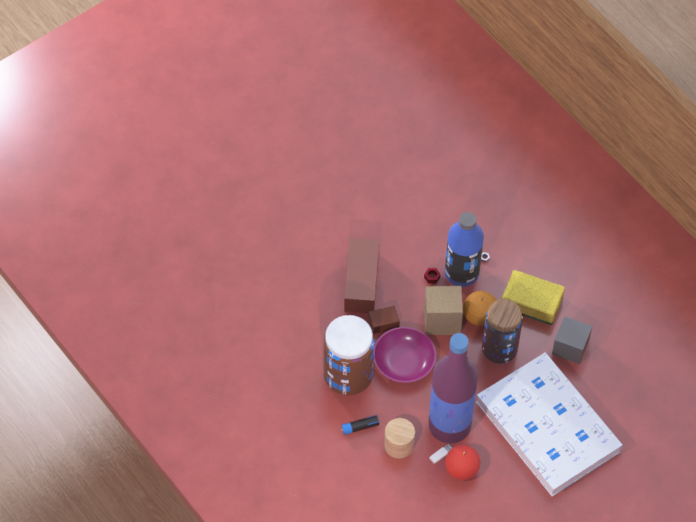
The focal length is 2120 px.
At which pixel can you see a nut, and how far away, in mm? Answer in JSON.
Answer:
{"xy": [432, 271], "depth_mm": 3874}

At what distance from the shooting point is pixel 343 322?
3659mm

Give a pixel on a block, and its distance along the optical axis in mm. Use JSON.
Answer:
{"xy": [572, 340], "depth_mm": 3751}

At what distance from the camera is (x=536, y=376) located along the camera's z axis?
147.27 inches

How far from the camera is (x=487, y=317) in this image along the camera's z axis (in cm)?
369.8

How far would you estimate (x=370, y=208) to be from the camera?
3.95m

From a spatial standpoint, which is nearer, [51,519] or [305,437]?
[305,437]

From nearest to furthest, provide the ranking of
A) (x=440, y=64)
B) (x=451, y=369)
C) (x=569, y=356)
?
(x=451, y=369) → (x=569, y=356) → (x=440, y=64)

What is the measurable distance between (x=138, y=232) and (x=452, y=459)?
748 millimetres

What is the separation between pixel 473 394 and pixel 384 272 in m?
0.40

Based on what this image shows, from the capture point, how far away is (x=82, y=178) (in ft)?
13.06

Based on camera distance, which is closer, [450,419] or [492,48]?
[450,419]

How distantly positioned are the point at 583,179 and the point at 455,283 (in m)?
0.34

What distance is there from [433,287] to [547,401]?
28.6cm

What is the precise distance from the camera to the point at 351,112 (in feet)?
13.34

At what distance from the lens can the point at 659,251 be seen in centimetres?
391.1

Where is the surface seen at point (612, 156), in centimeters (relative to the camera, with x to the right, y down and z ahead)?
(50.3, -19.7, 401.7)

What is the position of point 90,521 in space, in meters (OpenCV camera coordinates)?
(-0.533, 0.540, 4.387)

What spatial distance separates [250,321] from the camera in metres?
3.83
